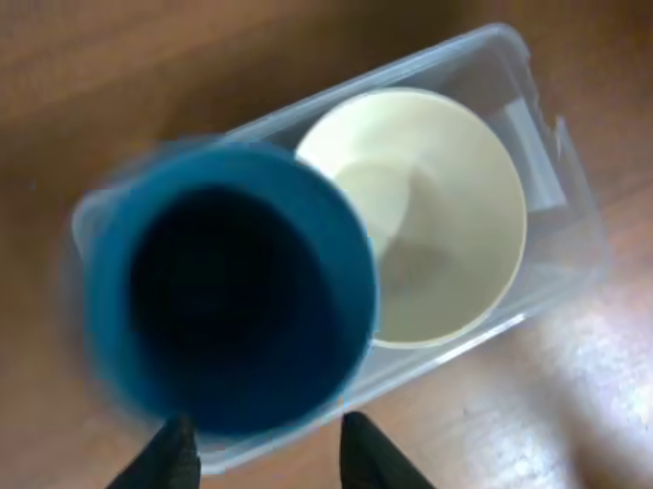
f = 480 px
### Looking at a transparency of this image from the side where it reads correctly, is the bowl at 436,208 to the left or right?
Right

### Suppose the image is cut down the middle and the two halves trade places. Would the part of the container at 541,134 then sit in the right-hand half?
No

